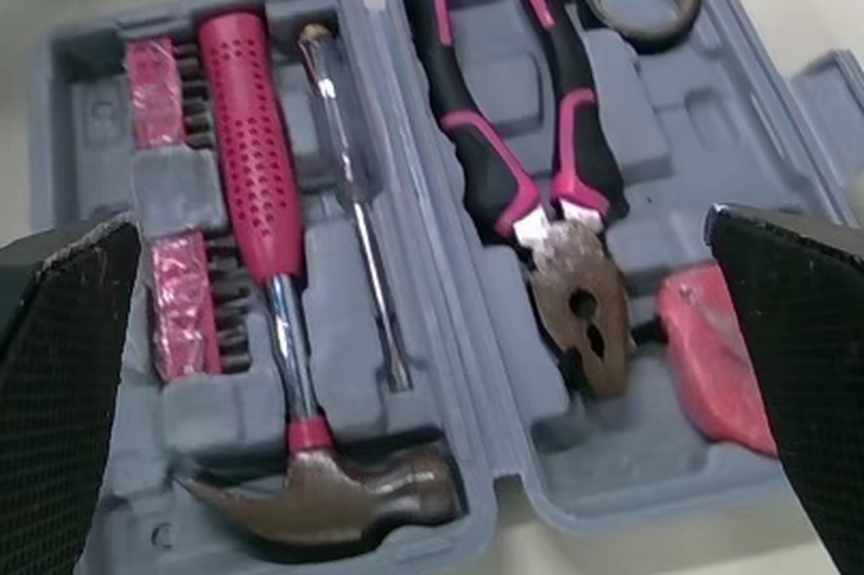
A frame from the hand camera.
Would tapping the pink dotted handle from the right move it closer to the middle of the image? no
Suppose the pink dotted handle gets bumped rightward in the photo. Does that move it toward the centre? yes
